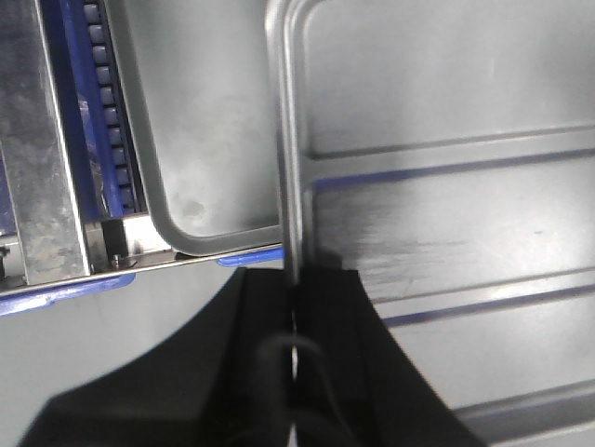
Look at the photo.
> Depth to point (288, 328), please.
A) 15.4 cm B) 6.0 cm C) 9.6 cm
C
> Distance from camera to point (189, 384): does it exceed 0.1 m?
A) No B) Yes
A
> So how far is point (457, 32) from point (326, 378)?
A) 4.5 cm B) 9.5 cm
B
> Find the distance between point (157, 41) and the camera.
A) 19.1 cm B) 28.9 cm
B
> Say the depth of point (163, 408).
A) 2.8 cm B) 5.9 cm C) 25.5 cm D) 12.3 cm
B
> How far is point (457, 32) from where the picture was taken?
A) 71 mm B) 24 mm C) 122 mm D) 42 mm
C
